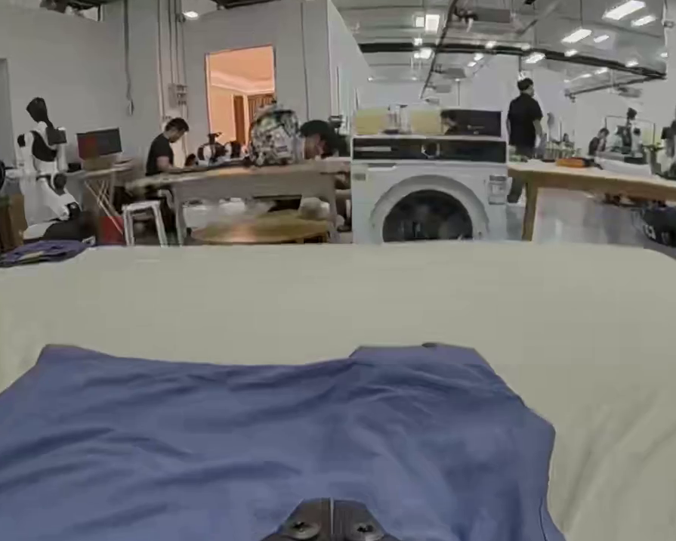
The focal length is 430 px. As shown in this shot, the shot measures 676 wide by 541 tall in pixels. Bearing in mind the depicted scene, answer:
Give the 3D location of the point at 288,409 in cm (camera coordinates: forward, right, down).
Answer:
(43.8, -5.2, 14.8)

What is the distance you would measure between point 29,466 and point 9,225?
5032mm

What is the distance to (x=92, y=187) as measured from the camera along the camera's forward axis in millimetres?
4355

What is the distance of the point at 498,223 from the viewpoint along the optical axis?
1570mm

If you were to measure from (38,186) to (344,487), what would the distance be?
14.089 feet

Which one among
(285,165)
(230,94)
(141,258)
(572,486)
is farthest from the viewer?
(230,94)

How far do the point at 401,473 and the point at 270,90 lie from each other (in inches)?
268.66

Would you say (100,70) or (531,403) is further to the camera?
(100,70)

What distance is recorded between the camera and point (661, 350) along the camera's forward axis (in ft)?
1.697

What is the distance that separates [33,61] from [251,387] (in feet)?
19.322

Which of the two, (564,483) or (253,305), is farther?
(253,305)

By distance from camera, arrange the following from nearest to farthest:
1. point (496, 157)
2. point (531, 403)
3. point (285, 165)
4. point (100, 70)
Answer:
point (531, 403) < point (496, 157) < point (285, 165) < point (100, 70)

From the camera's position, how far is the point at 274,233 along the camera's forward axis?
6.412 ft

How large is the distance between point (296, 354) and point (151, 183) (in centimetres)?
148.3

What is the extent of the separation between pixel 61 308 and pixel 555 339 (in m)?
0.888

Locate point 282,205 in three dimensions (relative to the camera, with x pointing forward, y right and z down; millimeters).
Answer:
(2505, -323, -388)

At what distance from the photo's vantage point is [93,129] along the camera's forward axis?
17.272 feet

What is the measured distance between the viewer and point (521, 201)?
1.601 metres

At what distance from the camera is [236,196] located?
184.9 cm

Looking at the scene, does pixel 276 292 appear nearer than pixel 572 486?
No

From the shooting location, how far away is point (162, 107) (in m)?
5.755

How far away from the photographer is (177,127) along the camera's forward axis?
3.995 metres

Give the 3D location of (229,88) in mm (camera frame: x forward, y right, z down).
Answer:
(6393, -1698, -2951)
